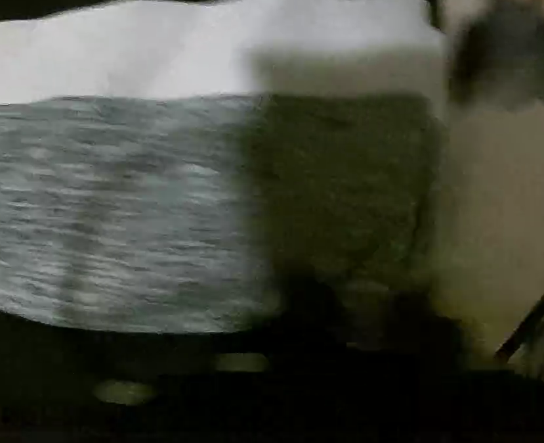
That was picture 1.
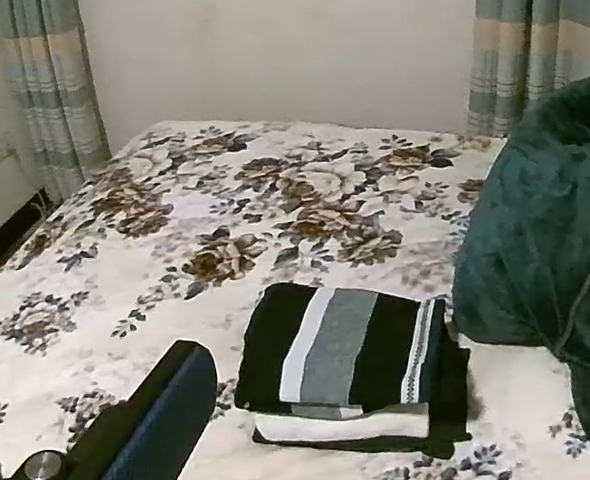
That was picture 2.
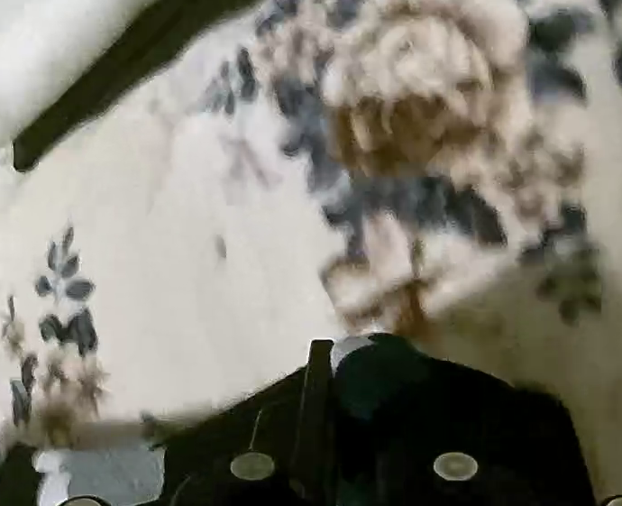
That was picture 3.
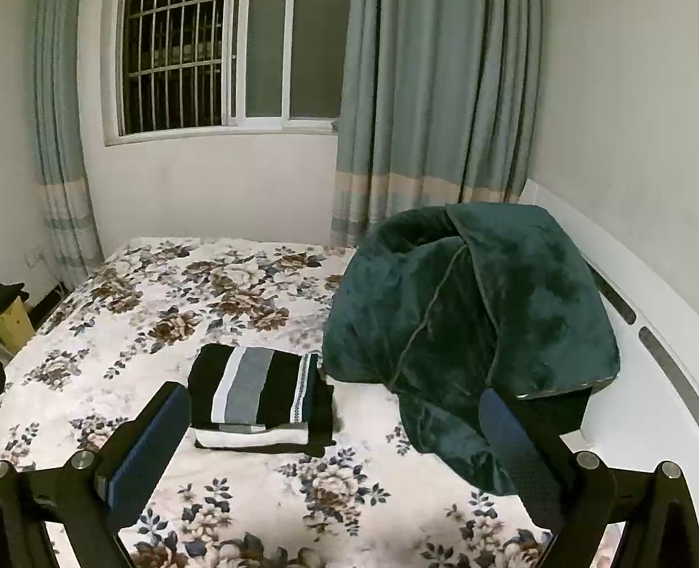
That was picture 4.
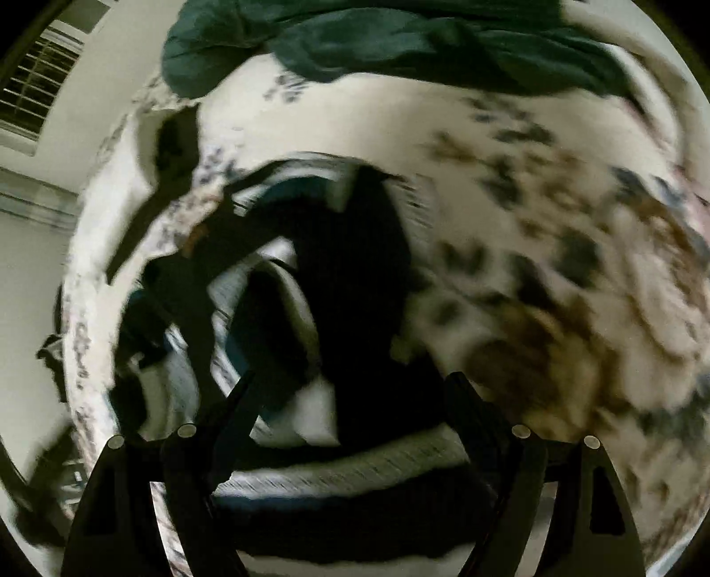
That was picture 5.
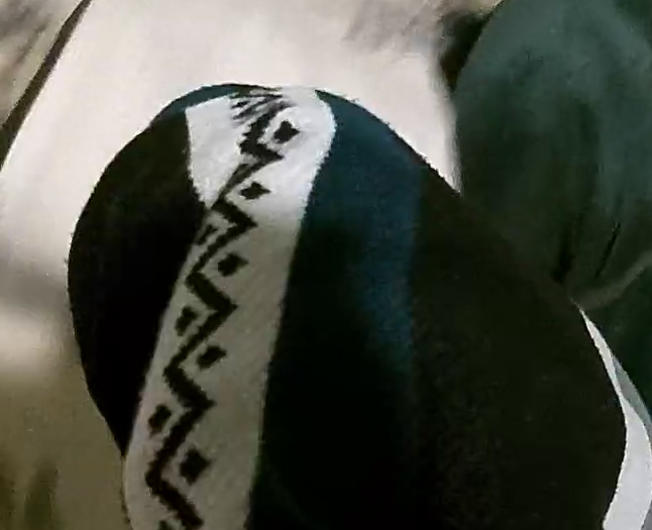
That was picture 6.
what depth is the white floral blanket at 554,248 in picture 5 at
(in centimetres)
The white floral blanket at 554,248 in picture 5 sits about 17.5 cm away.
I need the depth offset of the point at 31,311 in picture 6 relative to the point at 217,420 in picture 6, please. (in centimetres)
Around 19.5 cm, I think.
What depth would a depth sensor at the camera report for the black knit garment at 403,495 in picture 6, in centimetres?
The camera is 6.8 cm from the black knit garment at 403,495 in picture 6.
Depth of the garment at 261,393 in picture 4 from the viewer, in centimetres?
The depth is 69.5 cm.
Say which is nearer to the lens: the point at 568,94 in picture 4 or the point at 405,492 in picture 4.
I'd say the point at 405,492 in picture 4.
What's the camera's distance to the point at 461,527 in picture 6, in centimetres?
Roughly 6.7 cm.
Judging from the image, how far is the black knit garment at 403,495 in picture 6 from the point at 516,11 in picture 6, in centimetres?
Around 66.1 cm.
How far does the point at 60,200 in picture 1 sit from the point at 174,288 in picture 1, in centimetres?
Roughly 4.9 cm in a straight line.
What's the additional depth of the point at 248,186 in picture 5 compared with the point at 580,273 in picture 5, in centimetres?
The gap is 10.1 cm.
